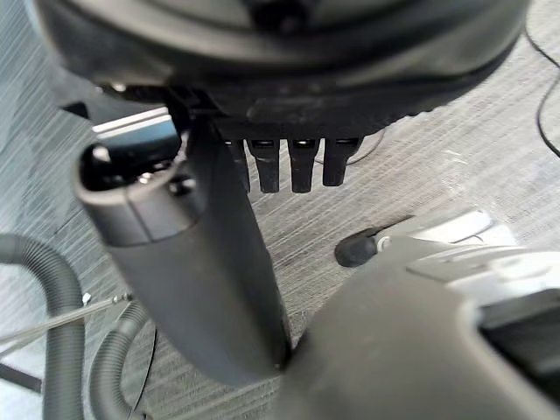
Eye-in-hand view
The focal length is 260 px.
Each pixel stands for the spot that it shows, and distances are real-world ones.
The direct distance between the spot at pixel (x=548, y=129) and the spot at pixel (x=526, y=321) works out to 660 mm.
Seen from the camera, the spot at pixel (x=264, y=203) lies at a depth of 691 mm.
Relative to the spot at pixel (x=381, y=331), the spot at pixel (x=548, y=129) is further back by 425 mm.
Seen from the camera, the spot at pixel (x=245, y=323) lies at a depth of 63 mm.
